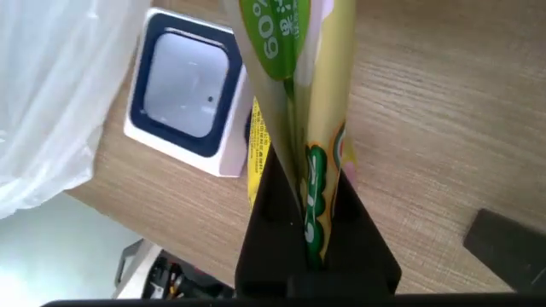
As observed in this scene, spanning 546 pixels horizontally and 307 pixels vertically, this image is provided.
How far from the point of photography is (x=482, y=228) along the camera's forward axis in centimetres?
20.0

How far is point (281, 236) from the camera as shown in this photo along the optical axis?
0.08 m

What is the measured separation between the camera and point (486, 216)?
0.666 ft

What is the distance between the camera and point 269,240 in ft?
0.26

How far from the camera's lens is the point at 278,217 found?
0.08m

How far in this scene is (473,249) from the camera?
20.3 centimetres
